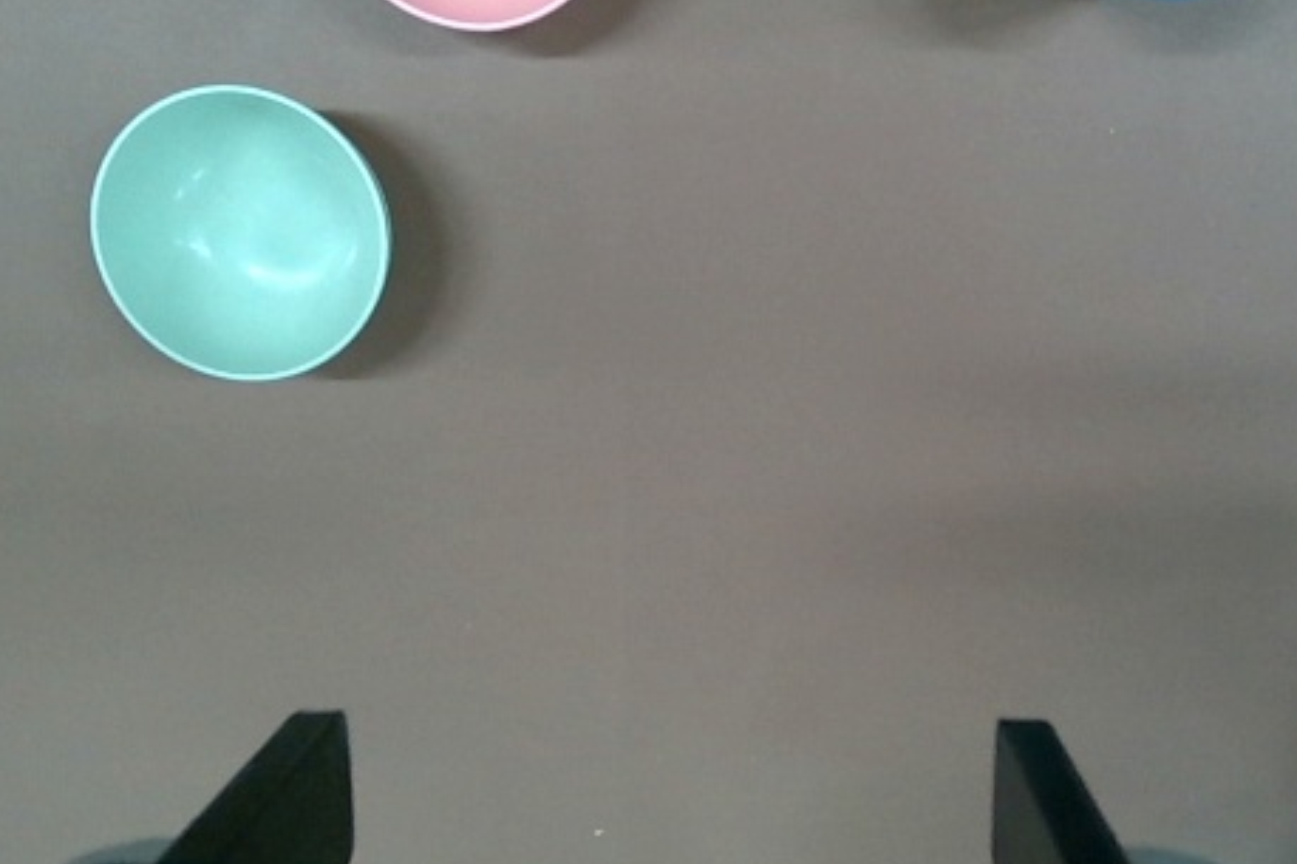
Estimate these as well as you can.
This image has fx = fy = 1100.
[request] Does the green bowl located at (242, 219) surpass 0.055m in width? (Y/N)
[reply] Y
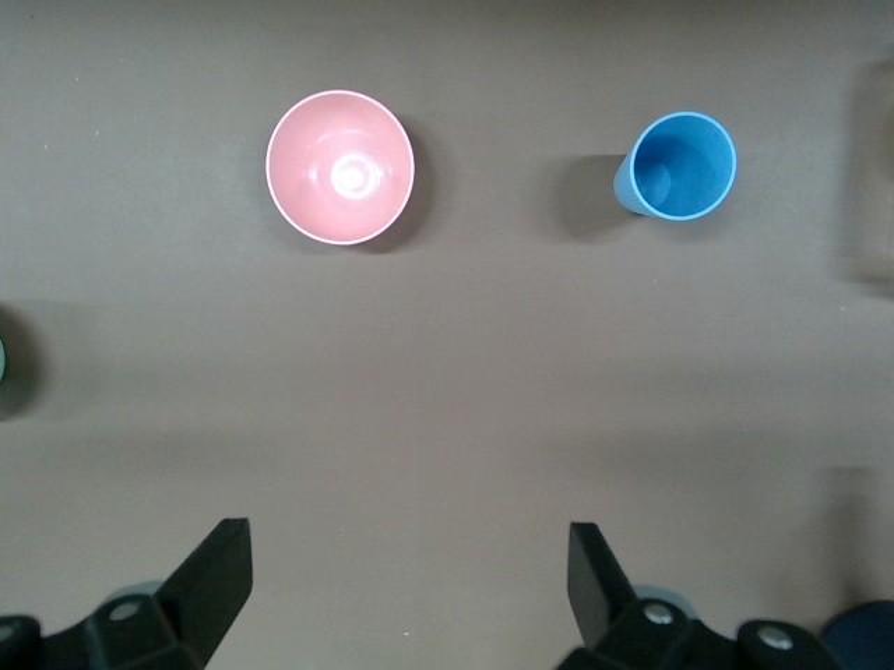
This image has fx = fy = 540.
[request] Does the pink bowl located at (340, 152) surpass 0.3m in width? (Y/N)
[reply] N
